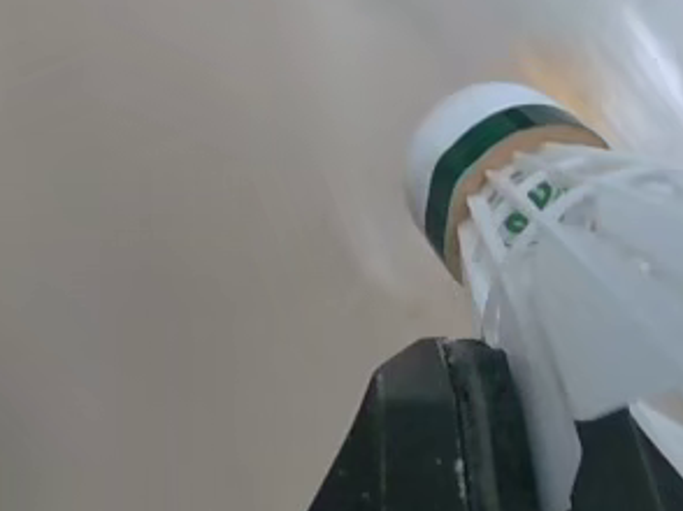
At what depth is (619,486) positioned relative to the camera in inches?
2.52

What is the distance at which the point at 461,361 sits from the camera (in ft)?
0.252

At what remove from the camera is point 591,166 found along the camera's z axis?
103mm

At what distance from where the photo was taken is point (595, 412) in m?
0.070

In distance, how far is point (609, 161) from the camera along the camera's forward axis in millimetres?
104

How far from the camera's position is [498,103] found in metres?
0.116

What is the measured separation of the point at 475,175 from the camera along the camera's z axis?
10.7 centimetres

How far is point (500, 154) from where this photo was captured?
10.7 centimetres

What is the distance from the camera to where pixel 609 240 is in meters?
0.093
